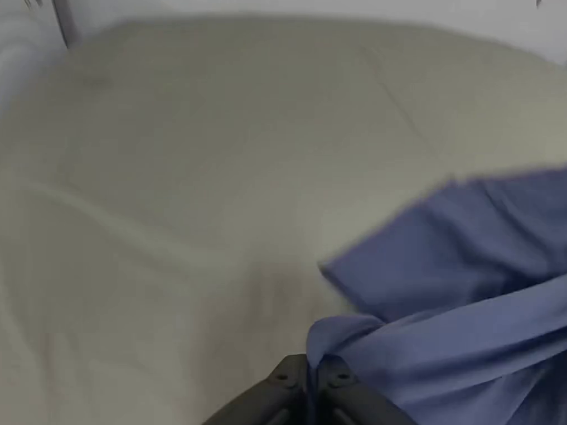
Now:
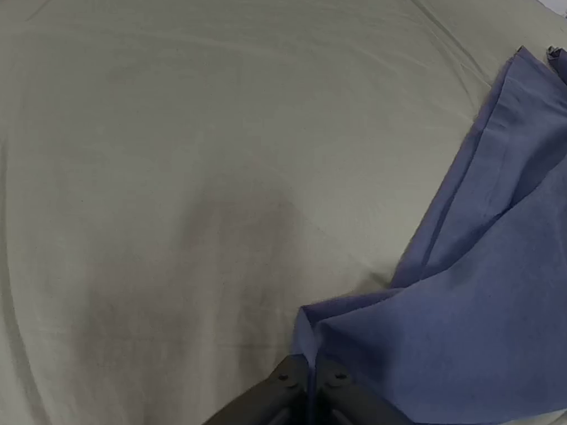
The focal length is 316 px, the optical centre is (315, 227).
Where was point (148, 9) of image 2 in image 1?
[176, 197]
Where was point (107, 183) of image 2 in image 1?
[185, 409]
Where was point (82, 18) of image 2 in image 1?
[115, 201]
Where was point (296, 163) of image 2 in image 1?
hidden
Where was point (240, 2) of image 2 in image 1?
[259, 186]
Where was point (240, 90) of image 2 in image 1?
[274, 316]
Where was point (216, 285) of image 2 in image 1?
out of view
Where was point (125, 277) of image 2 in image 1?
out of view
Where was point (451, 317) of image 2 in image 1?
out of view
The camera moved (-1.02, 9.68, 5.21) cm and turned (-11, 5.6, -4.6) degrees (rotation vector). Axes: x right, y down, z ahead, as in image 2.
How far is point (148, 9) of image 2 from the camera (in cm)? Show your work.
Match in image 1: (176, 197)
Lens distortion: too large to triangulate
Depth by eye ≈ 20.8 cm
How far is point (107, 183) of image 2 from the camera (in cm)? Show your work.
Match in image 1: (185, 409)
Lens distortion: too large to triangulate
Depth by eye ≈ 12.9 cm
